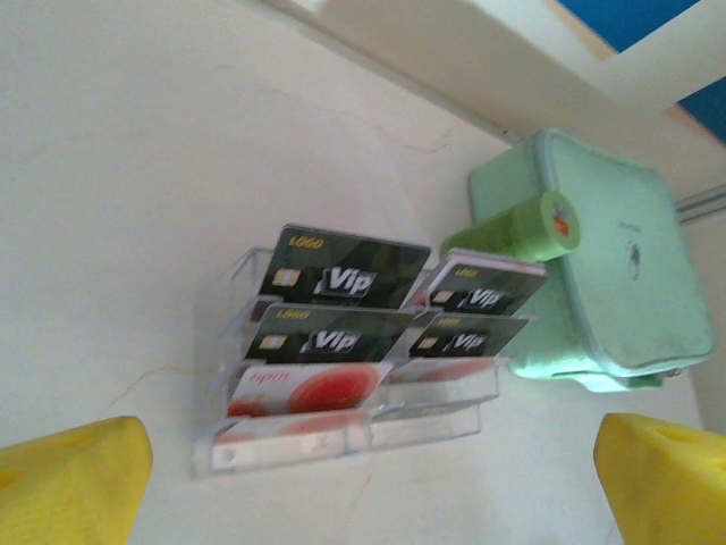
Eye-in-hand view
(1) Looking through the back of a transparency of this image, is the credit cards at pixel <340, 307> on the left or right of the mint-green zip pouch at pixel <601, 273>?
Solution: right
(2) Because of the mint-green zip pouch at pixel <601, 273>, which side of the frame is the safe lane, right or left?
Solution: left
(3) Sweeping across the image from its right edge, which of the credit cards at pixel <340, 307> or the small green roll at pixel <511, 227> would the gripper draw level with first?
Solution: the small green roll
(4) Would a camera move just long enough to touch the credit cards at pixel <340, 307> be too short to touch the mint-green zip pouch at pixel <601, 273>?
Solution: yes
